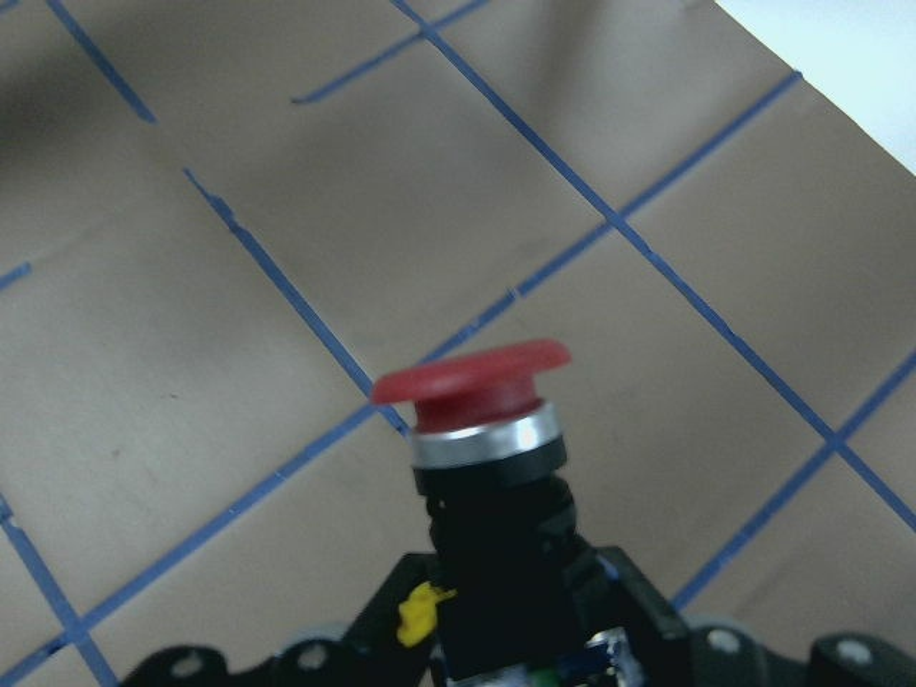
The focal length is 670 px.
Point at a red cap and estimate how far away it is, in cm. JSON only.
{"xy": [481, 387], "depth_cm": 13.7}
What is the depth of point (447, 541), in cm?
14.1
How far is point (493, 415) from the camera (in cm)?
13.7
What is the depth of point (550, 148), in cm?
55.5
